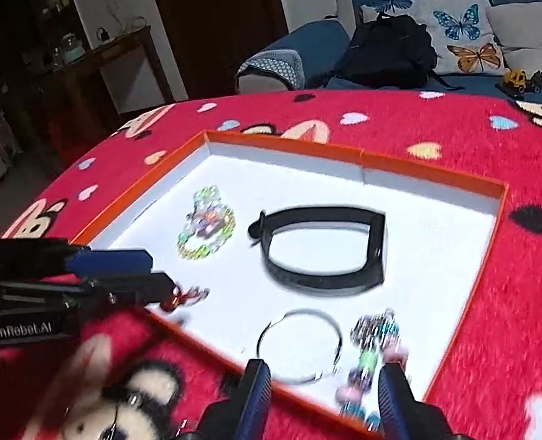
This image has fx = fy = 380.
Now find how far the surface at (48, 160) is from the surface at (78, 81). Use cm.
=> I get 99.8 cm.
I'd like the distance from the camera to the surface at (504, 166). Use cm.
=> Roughly 27.9 cm from the viewpoint.
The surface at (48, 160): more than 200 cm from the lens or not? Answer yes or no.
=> Yes.
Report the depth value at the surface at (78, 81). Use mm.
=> The depth is 1954 mm.
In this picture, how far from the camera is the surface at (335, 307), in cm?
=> Estimated at 21.8 cm.
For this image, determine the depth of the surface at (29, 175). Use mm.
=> Approximately 3264 mm.
